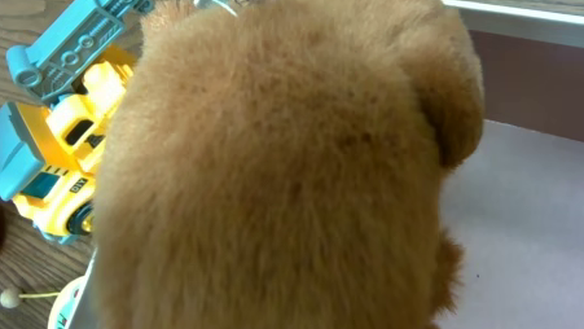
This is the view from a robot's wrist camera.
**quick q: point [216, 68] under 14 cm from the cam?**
yes

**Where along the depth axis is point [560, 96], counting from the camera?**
roughly 13.4 cm

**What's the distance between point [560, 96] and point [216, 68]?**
roughly 11.8 cm

